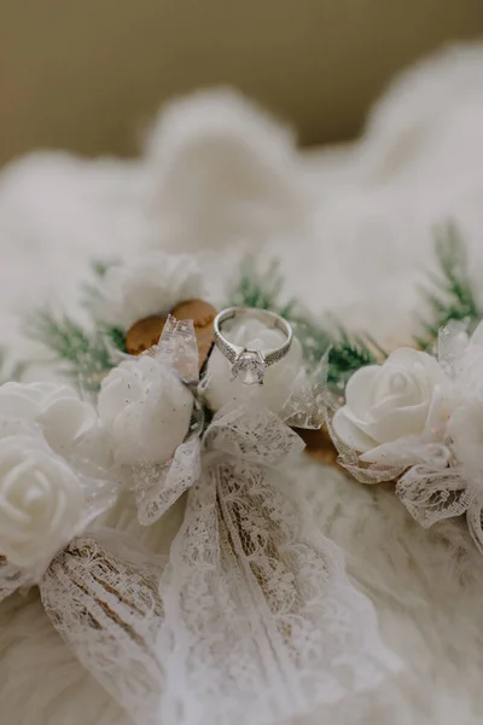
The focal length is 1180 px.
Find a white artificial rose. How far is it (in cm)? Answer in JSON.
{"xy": [393, 405], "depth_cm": 29.7}
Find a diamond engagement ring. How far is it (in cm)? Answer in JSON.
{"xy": [245, 355], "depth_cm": 29.9}
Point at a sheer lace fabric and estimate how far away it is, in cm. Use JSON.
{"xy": [259, 595], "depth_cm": 29.0}
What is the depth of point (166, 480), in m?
0.297
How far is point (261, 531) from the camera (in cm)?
30.2
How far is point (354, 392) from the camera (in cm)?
30.7
